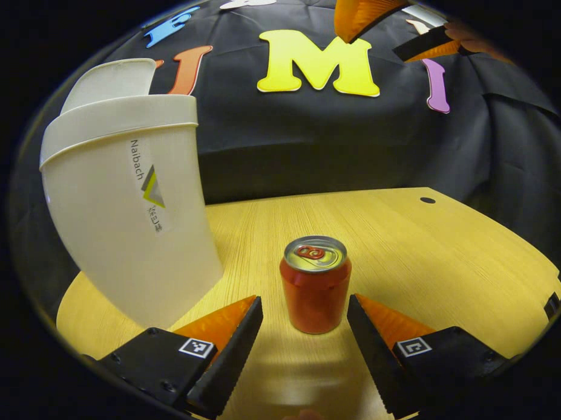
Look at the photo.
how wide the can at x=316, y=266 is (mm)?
52

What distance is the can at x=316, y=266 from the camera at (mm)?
137

